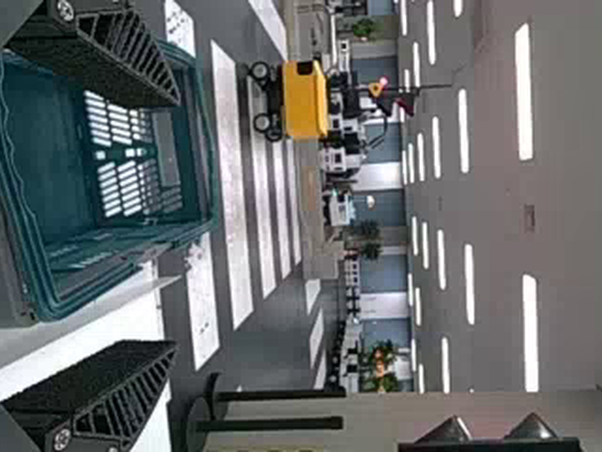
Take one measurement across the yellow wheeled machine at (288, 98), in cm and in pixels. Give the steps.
Physical span ≈ 71.8 cm
Opposite edges: (287, 63), (290, 137)
Apparent span = √((290 − 287)² + (137 − 63)²) = 74 px
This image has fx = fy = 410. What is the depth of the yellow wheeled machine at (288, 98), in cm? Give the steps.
Distance from the camera = focal length × physical span / apparent span = 410 × 71.8 / 74 = 397.8 cm
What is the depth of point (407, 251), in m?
13.267
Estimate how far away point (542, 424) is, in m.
1.774
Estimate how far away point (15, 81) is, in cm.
41.5
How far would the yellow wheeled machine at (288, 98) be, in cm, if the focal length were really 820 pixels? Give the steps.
Distance from the camera = focal length × physical span / apparent span = 820 × 71.8 / 74 = 795.6 cm
